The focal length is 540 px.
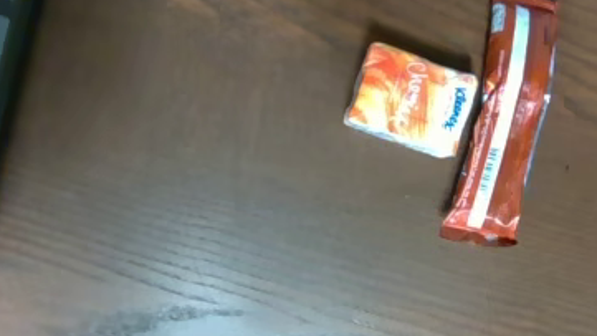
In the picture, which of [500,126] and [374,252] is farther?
[374,252]

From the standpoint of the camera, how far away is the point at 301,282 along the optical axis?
1.193ft

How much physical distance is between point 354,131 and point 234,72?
0.286 ft

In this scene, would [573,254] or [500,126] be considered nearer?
[500,126]

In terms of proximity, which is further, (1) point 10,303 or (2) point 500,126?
(1) point 10,303

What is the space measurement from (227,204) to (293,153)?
0.179ft

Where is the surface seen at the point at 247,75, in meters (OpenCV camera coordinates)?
(-0.032, -0.060, 0.360)

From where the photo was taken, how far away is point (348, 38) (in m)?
0.357

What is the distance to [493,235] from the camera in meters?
0.335

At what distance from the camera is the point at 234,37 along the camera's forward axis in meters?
0.359

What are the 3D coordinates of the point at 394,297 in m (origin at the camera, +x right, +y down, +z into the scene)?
(0.066, 0.089, 0.363)

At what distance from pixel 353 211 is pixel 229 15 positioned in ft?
0.493

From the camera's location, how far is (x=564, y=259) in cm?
35.9

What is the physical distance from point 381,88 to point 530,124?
9.9cm

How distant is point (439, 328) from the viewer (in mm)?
363

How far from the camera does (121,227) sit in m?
0.365

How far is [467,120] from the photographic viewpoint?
1.144 ft

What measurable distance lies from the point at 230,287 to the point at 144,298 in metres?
0.055

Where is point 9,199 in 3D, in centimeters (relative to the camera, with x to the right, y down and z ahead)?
(-17.9, 2.0, 36.6)

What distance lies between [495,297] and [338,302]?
0.364ft

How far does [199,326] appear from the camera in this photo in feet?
1.202
